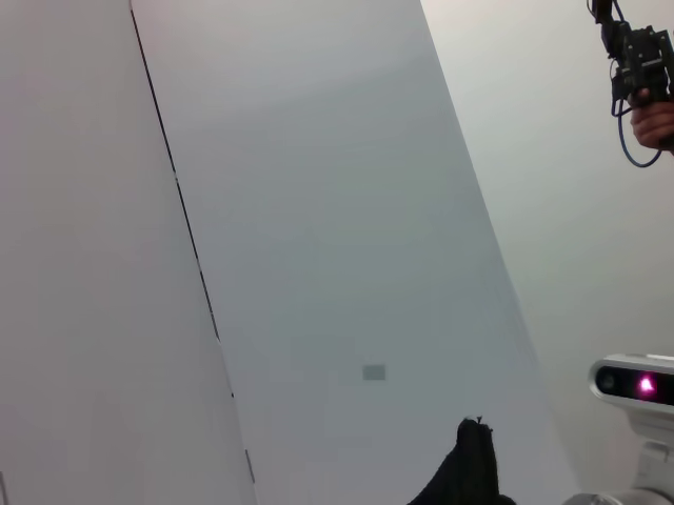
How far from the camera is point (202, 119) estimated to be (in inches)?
37.24

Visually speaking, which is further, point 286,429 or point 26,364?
point 286,429

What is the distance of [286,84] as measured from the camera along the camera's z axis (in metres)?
0.916

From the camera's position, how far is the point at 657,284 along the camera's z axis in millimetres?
1163

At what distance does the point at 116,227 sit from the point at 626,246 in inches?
35.69

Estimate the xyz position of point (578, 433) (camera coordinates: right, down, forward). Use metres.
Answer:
(0.369, 0.266, 0.963)

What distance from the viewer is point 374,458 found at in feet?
2.758

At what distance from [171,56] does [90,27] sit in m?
0.138

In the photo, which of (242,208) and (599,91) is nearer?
(242,208)

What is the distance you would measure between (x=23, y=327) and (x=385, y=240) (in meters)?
0.458

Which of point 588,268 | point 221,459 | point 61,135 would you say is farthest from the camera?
point 588,268

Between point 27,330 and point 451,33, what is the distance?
1085 mm

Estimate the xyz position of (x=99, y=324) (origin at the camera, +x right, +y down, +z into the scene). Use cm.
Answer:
(-24.2, 7.3, 67.9)

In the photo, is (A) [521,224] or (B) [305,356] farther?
(A) [521,224]

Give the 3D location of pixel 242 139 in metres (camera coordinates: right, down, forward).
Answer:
(-0.126, -0.168, 0.927)

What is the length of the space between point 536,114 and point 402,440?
0.758 metres

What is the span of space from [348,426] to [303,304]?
0.568 ft

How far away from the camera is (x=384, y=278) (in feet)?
2.817

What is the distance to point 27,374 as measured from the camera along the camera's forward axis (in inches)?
22.19

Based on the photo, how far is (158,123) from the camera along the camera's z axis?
95.5cm

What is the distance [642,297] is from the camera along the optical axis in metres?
1.173

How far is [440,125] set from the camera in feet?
2.824

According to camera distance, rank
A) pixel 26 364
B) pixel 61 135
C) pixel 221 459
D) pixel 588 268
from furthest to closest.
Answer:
pixel 588 268
pixel 221 459
pixel 61 135
pixel 26 364
